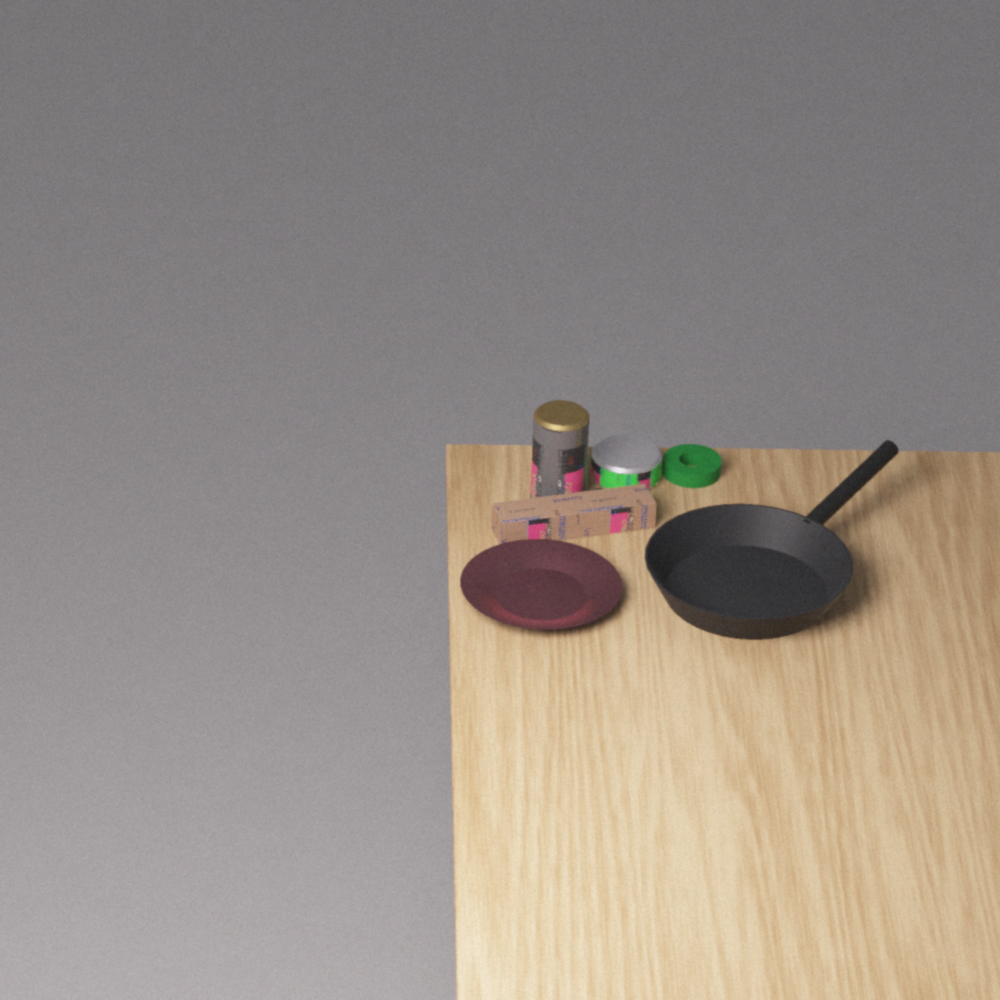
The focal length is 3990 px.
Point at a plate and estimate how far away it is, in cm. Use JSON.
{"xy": [541, 584], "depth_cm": 460.3}
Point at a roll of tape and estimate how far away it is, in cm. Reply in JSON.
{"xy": [691, 466], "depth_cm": 480.0}
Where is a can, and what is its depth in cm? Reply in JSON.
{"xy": [626, 462], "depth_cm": 477.2}
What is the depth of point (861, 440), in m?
6.51
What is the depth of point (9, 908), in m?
5.42
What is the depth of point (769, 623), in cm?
449.5
